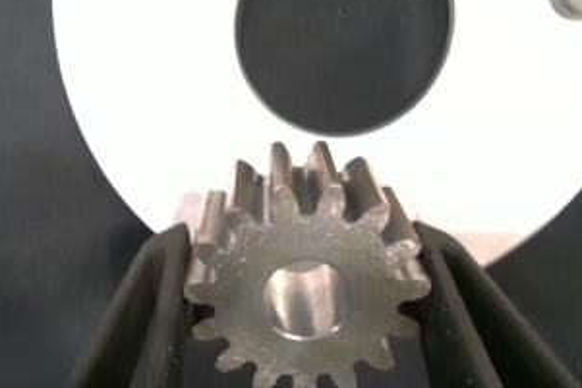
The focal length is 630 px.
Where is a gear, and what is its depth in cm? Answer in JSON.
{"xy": [304, 273], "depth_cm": 11.5}
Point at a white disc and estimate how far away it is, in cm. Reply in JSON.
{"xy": [494, 149], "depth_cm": 14.9}
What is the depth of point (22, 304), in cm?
18.9
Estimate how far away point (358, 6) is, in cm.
14.8
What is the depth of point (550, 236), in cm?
16.1
